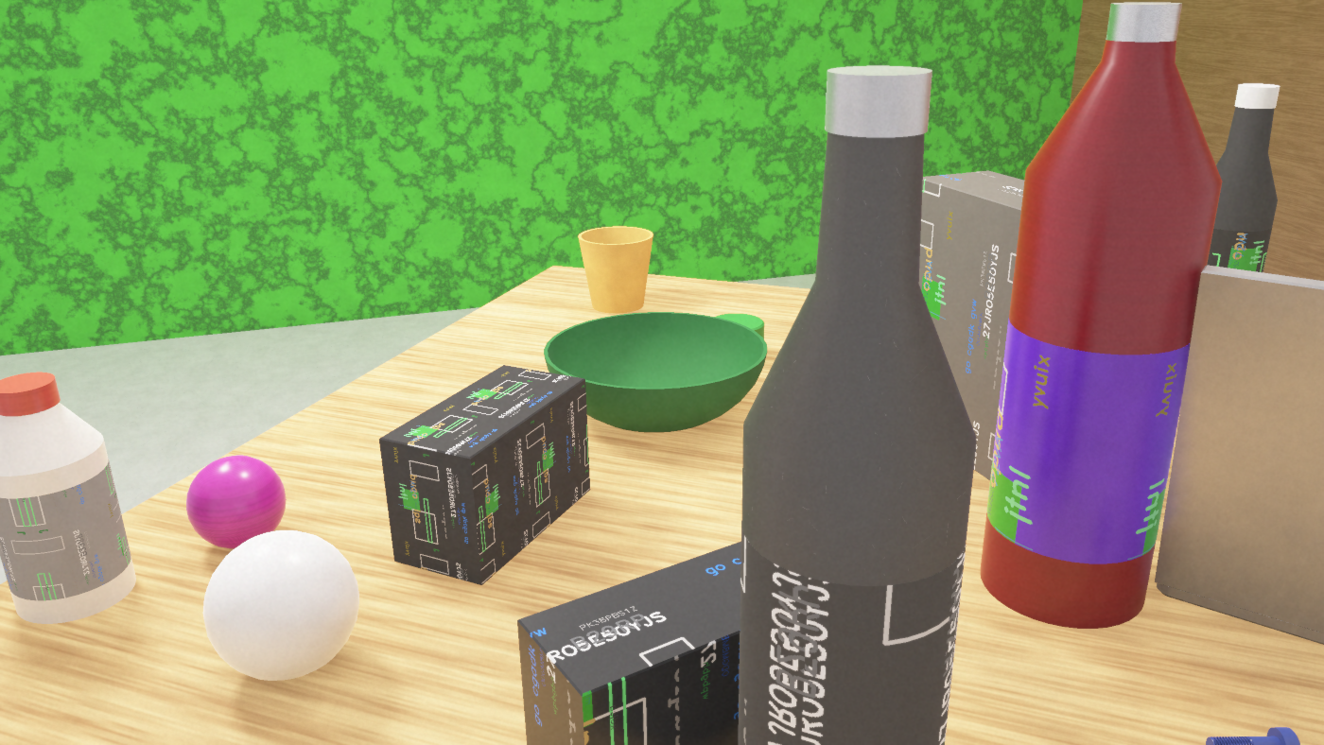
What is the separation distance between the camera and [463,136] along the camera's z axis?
3.483 meters

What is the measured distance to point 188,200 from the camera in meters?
3.308

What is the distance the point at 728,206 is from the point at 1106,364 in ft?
11.174

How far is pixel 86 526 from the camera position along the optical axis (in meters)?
0.559

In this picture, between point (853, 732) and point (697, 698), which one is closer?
point (853, 732)

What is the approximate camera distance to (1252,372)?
489 millimetres

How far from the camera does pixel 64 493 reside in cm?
54.6

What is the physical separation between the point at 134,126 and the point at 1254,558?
3397mm

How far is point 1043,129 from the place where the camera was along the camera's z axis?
4114 millimetres

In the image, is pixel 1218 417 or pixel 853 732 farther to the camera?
pixel 1218 417

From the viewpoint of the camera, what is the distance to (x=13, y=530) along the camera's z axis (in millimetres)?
544

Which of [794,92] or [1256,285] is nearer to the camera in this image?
[1256,285]

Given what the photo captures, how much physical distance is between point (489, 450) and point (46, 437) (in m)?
0.229

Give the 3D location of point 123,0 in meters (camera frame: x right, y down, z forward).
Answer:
(-1.599, -1.105, 3.066)

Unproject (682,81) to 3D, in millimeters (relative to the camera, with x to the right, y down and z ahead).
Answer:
(71, -1022, 3630)

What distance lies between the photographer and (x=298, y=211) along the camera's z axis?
134.42 inches

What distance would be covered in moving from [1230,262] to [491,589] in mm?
687
